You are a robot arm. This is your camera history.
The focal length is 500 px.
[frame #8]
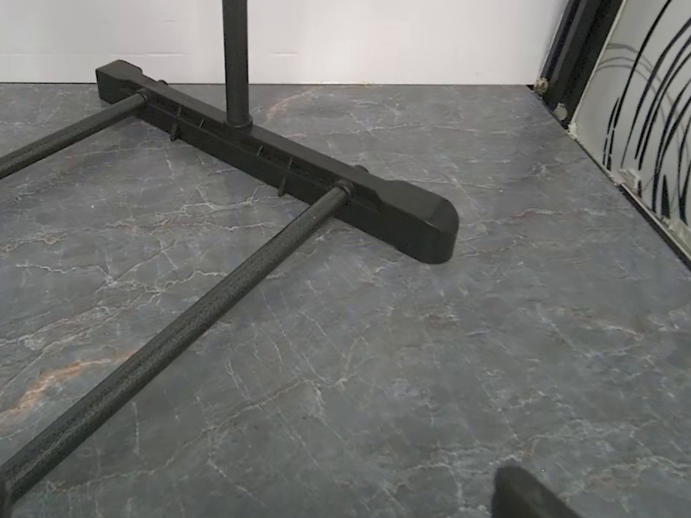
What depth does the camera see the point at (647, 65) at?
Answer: Approximately 435 mm.
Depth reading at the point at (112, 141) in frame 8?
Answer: Approximately 347 mm.
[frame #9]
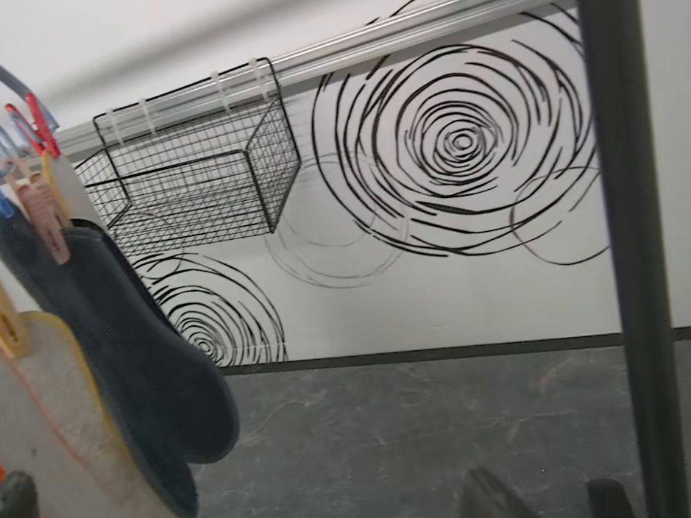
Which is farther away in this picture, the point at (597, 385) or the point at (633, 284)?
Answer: The point at (597, 385).
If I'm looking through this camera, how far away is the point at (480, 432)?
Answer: Approximately 592 mm.
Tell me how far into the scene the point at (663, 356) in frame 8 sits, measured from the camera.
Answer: Approximately 274 mm.
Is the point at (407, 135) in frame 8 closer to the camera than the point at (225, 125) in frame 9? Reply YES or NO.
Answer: YES.
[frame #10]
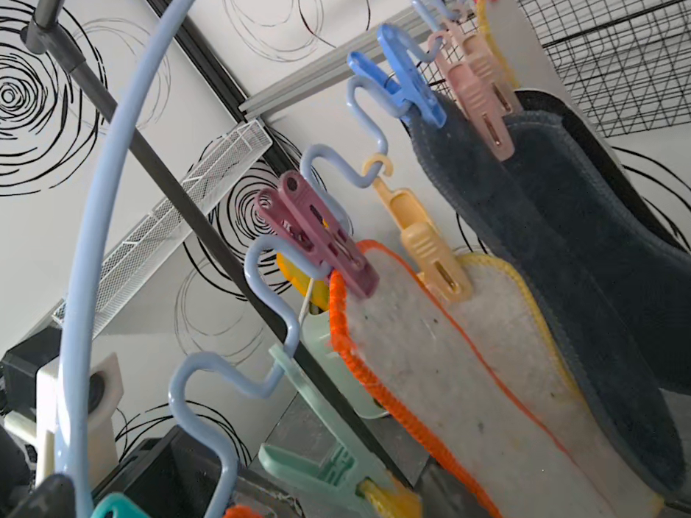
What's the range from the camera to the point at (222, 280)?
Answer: Approximately 901 mm.
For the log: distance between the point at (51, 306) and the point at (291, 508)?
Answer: Approximately 632 mm.
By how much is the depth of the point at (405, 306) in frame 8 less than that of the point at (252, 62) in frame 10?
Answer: 563 mm.
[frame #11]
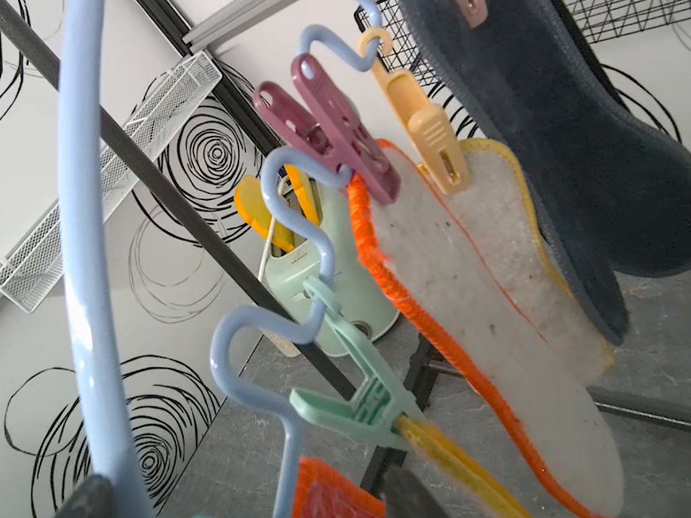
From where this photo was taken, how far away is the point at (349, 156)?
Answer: Approximately 156 mm.
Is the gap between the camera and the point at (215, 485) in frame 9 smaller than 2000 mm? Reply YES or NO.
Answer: YES.
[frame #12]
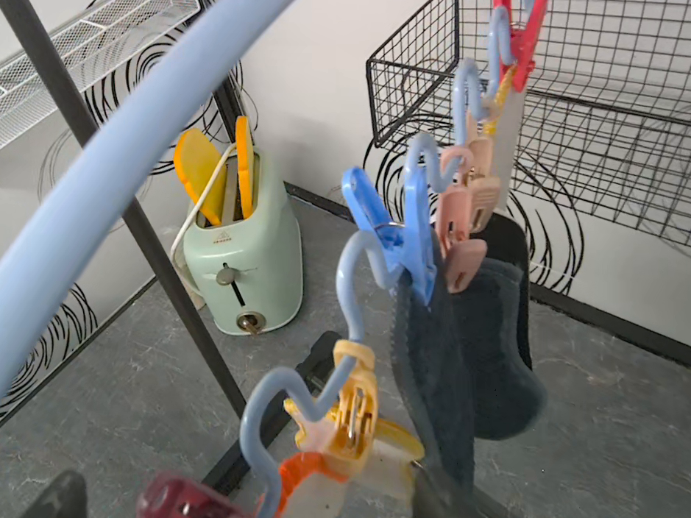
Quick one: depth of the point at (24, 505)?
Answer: Approximately 602 mm.
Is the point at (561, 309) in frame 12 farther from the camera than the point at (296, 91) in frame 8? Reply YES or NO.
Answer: YES.
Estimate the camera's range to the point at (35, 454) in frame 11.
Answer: Approximately 676 mm.
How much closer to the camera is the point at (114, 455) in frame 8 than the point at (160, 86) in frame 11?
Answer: 556 mm.
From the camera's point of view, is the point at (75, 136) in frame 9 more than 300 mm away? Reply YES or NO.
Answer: YES.
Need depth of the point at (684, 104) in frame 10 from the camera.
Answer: Approximately 565 mm.
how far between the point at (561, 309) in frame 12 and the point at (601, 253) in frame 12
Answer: Approximately 80 mm.
